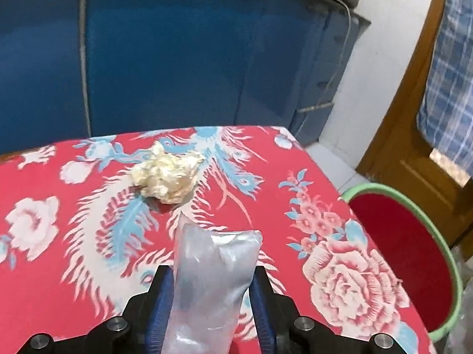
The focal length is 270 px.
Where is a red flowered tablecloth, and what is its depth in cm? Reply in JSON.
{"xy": [4, 254], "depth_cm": 17.9}
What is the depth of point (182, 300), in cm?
10.6
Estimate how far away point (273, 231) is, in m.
0.244
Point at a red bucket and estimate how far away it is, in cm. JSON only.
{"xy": [414, 254], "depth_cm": 36.2}
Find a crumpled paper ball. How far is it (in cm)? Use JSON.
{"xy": [168, 176], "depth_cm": 21.5}
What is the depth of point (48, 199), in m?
0.228
